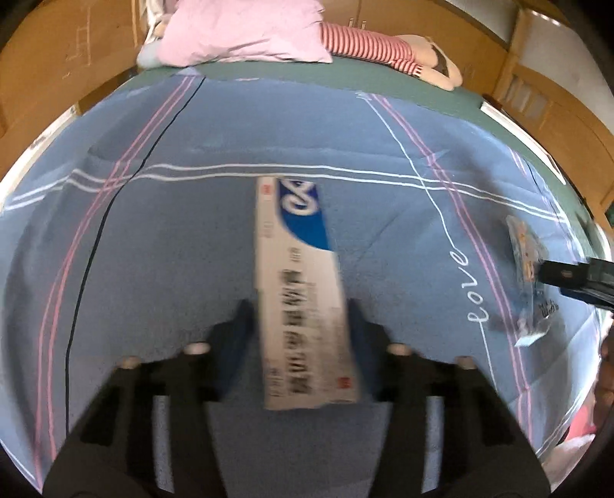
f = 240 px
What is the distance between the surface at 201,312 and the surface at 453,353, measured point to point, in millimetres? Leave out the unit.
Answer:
154
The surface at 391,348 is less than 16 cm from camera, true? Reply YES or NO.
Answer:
YES.
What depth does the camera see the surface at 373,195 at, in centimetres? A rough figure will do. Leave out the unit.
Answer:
18
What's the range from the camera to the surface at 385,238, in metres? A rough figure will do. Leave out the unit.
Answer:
0.16
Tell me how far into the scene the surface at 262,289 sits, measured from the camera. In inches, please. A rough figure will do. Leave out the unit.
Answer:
5
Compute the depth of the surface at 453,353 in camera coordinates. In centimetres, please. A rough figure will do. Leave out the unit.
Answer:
11
